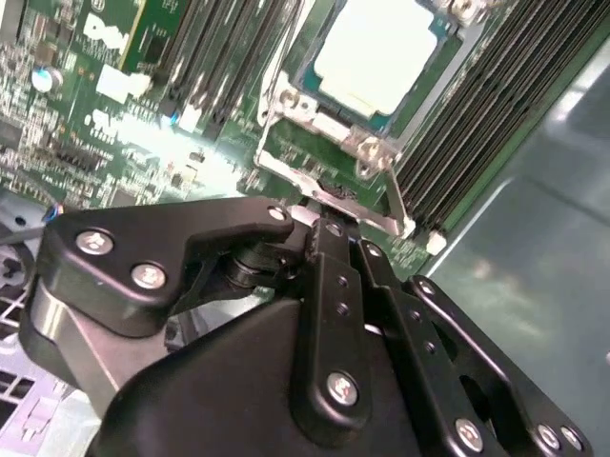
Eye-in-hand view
<question>Give the 3D distance separating point <180, 184> and point <580, 320>.</question>
<answer>Approximately 179 mm.</answer>
<question>What's the depth to point <180, 184>?</question>
<answer>Approximately 191 mm.</answer>
<question>Quick one: point <508, 300> nearer the lens than point <122, 232>?</question>
<answer>No.</answer>
<question>Now find how far point <526, 78> is from point <546, 270>.</question>
<answer>Approximately 92 mm.</answer>
